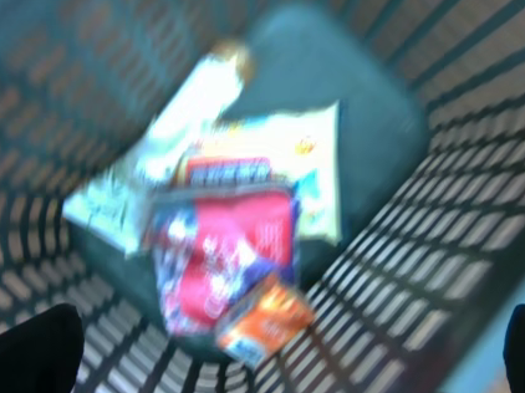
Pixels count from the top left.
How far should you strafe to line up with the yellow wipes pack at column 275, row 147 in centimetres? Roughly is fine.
left 1
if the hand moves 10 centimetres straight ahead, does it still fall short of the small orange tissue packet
yep
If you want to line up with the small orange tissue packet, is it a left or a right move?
left
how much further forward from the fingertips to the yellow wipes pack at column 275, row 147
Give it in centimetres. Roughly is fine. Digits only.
29
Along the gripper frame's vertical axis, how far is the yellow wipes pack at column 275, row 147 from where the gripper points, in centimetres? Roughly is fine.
down 7
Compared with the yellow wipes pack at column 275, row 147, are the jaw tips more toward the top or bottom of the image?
bottom
